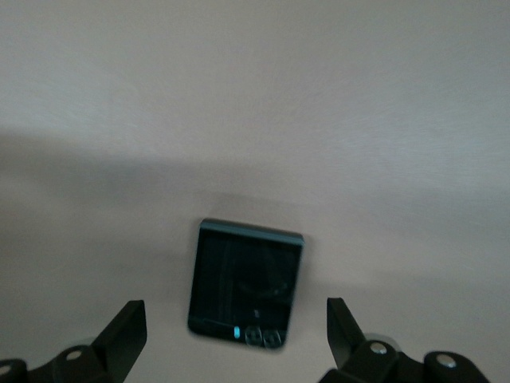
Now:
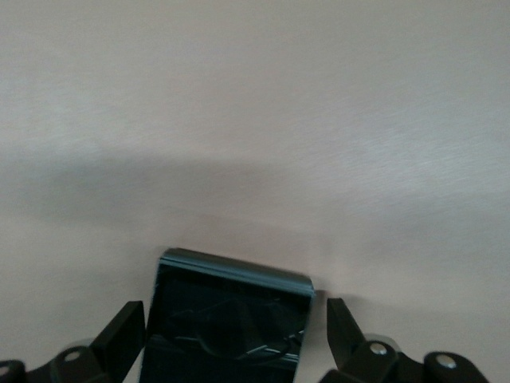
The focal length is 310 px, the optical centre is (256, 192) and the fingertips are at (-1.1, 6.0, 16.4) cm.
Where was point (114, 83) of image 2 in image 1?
[166, 105]
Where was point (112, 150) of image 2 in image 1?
[166, 151]
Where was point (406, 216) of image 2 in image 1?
[372, 191]
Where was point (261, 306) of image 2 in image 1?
[267, 253]
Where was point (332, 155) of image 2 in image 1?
[318, 150]
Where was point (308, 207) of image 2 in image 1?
[302, 187]
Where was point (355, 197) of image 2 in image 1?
[336, 179]
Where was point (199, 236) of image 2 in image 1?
[226, 209]
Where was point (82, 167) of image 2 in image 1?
[145, 164]
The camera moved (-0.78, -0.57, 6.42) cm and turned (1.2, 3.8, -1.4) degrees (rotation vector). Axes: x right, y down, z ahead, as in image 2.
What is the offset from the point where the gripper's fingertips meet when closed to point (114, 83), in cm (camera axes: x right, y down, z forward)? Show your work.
Same point in image 1: (166, 105)
Lens distortion: small
Corrected for the turn = (166, 105) rotated by (-1.2, -3.8, 1.4) degrees = (146, 108)
Parallax in x = 146 − 114 = 32 px
Pixels from centre = 146 − 256 = -110 px
Depth = (focal length × move right − pixels from centre × move ahead) ÷ parallax = (310 × (-0.78) − (-110) × 6.42) ÷ 32 = (-241.8 − (-706.2)) ÷ 32 = 464.4 ÷ 32 = 14.5 cm
Right of the camera = (x − centre x) × depth ÷ focal length = (114 − 256) × 14.5 ÷ 310 = -6.6 cm
Down from the camera = (y − centre y) × depth ÷ focal length = (83 − 192) × 14.5 ÷ 310 = -5.1 cm
Offset = (right, down, depth) − fingertips = (-6.6, -5.1, 14.5) − (-1.1, 6.0, 16.4) = (-5.5, -11.1, -1.9) cm
Would closing now pinch that exact spot? no
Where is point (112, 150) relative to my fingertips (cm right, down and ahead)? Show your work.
Same point in image 1: (166, 151)
Lens distortion: small
Corrected for the turn = (166, 151) rotated by (-1.2, -3.8, 1.4) degrees = (144, 154)
Parallax in x = 144 − 112 = 32 px
Pixels from centre = 144 − 256 = -112 px
Depth = (focal length × move right − pixels from centre × move ahead) ÷ parallax = (310 × (-0.78) − (-112) × 6.42) ÷ 32 = (-241.8 − (-719.04)) ÷ 32 = 477.24 ÷ 32 = 14.9 cm
Right of the camera = (x − centre x) × depth ÷ focal length = (112 − 256) × 14.9 ÷ 310 = -6.9 cm
Down from the camera = (y − centre y) × depth ÷ focal length = (150 − 192) × 14.9 ÷ 310 = -2.0 cm
Offset = (right, down, depth) − fingertips = (-6.9, -2.0, 14.9) − (-1.1, 6.0, 16.4) = (-5.8, -8.0, -1.5) cm
Would closing now pinch that exact spot? no
